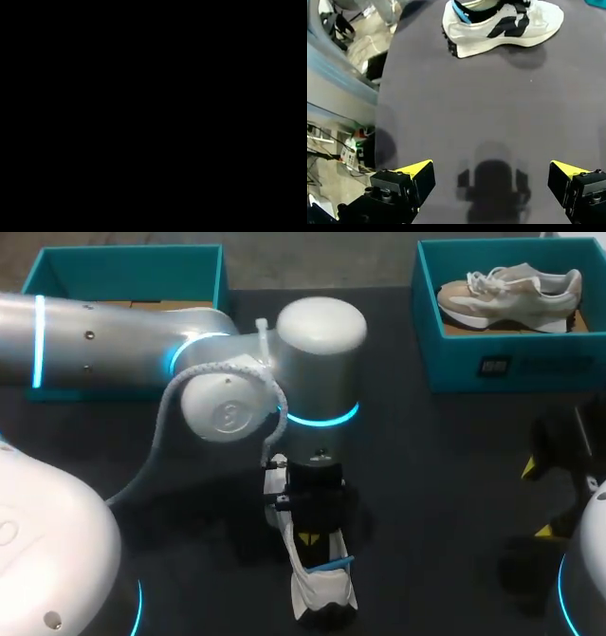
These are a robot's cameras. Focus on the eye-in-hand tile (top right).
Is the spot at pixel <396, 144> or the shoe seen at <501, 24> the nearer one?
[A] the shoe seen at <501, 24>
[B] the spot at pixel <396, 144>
[A] the shoe seen at <501, 24>
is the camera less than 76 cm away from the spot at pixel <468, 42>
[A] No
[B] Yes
[B] Yes
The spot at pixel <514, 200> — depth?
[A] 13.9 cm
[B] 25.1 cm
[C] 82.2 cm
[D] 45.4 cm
[B] 25.1 cm
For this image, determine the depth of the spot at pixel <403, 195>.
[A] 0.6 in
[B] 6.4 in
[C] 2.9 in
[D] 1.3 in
[C] 2.9 in
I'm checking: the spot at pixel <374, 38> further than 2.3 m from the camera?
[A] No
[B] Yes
[A] No
